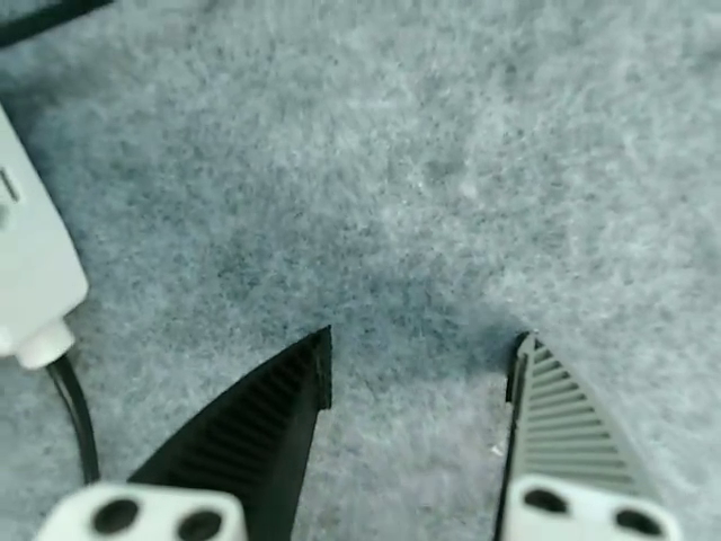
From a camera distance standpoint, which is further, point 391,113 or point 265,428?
point 391,113

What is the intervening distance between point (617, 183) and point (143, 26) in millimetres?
121

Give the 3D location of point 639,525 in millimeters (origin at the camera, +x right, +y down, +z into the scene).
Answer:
(39, 36, 71)

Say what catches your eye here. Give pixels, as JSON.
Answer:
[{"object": "white block", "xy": [34, 271]}]

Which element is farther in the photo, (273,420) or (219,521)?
(273,420)

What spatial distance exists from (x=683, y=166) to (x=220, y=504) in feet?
0.401

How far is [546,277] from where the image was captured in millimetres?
134

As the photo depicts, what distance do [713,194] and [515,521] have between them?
0.316 ft

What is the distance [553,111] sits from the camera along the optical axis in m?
0.120

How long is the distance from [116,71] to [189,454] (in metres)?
0.096

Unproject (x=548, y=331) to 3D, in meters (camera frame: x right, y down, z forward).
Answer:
(0.051, 0.017, 0.140)

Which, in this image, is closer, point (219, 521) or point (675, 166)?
point (219, 521)

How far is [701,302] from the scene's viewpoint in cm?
13.0

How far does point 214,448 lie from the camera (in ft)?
0.296

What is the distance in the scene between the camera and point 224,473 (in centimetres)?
8.6

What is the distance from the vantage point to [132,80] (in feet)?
0.419

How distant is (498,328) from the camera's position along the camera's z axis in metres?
0.140

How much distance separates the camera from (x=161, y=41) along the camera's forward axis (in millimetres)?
124
